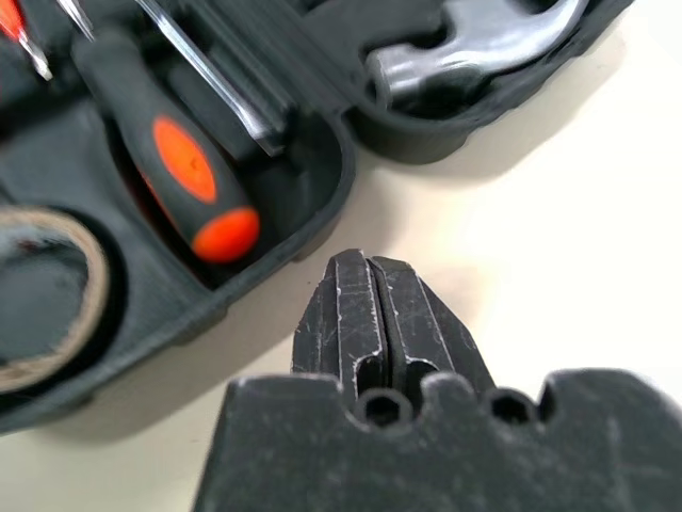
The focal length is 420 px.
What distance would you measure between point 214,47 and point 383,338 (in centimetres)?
14.7

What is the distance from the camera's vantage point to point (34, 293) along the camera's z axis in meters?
0.132

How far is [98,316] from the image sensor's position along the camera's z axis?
0.120m

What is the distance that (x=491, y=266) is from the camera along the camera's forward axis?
140mm

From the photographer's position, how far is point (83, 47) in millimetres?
159

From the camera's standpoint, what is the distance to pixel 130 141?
143 mm

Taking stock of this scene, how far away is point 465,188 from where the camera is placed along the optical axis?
0.150 metres

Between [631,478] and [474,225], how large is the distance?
11.0cm

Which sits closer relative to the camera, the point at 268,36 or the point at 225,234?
the point at 225,234

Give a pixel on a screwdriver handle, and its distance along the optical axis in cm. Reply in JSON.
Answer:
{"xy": [188, 176], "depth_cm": 13.7}

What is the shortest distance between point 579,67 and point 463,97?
54 mm

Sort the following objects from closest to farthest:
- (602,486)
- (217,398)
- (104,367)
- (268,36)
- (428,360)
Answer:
(602,486) < (428,360) < (104,367) < (217,398) < (268,36)

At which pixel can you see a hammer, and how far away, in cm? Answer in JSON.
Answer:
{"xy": [469, 44], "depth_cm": 16.1}

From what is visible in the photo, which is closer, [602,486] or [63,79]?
[602,486]

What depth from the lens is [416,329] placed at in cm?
6.8

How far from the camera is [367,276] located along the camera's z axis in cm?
8.0

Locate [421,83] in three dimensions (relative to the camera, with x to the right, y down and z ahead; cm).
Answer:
(3.2, -6.3, 15.5)

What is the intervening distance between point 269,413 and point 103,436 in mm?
109

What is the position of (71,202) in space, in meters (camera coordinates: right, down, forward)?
(-0.087, -0.018, 0.139)
